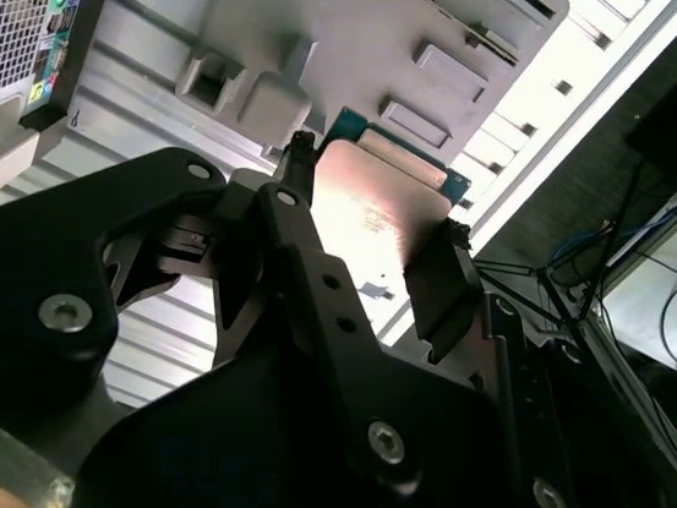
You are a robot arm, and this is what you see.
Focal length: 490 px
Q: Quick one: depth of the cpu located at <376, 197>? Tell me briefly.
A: The cpu located at <376, 197> lies at roughly 141 mm from the camera.
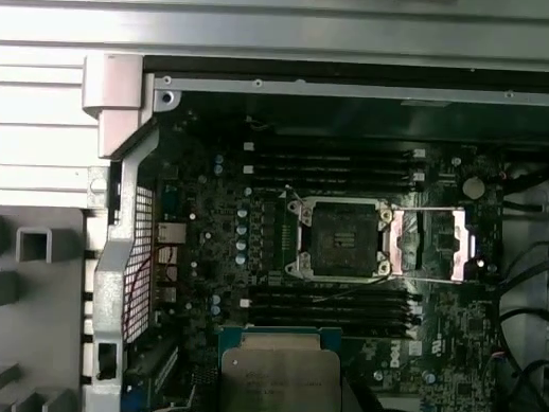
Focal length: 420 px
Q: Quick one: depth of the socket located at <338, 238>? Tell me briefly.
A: The socket located at <338, 238> lies at roughly 377 mm from the camera.
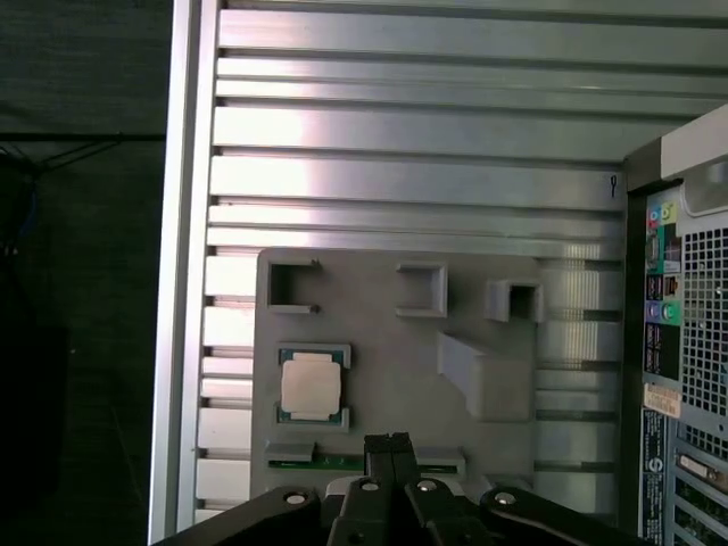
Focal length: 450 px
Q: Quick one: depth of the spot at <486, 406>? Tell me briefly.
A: The spot at <486, 406> lies at roughly 207 mm from the camera.
